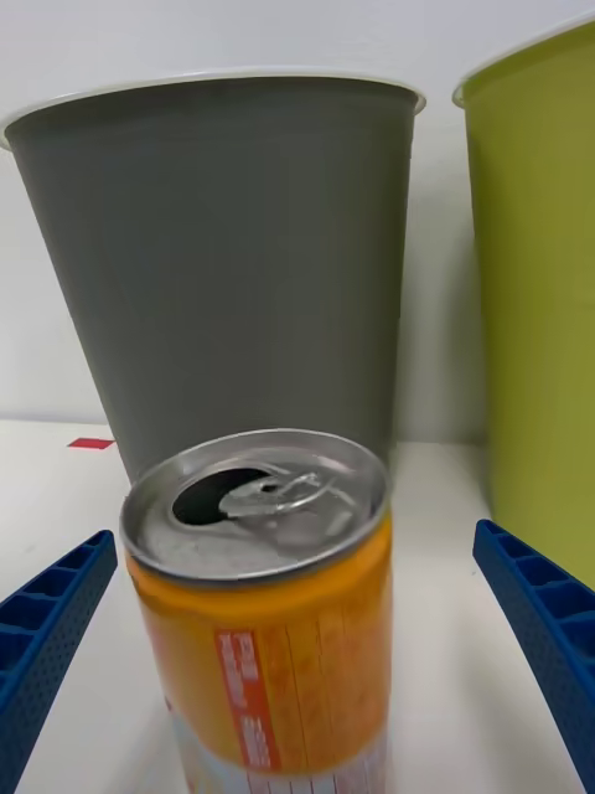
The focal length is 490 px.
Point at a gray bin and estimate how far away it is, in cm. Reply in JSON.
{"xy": [192, 263], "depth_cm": 19.1}
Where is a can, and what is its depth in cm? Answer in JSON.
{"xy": [265, 597], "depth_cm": 7.3}
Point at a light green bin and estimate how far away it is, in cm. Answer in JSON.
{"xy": [529, 130], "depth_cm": 17.5}
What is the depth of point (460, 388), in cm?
37.9
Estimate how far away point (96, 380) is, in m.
0.250
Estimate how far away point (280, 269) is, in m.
0.197
